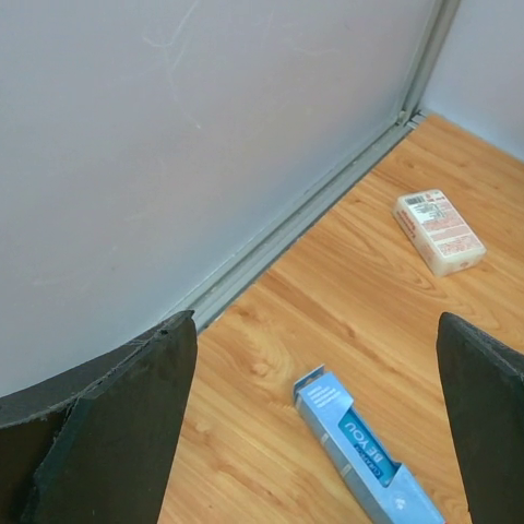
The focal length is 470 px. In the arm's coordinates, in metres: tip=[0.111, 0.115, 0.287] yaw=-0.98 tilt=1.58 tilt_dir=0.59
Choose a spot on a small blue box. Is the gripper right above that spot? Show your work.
Small blue box: at (384, 486)
Spot straight below the gripper: (248, 516)
Offset right in the picture ≈ 0.101 m
Offset up in the picture ≈ 0.020 m
Picture right, in the arm's axes = (cos(yaw), sin(yaw)) = (cos(-0.98), sin(-0.98)) = (0.557, -0.830)
Picture up, in the arm's axes = (-sin(yaw), cos(yaw)) = (0.830, 0.557)
Move = offset right · picture right + offset up · picture up = 0.101 · (0.557, -0.830) + 0.020 · (0.830, 0.557) = (0.073, -0.073) m
Goal = tip + move = (0.111, 0.115) + (0.073, -0.073) = (0.184, 0.042) m
Distance to move = √(0.073² + (-0.073)²) = 0.103 m
Lined up (within 0.02 m)? 0.103 ≥ 0.02, so no
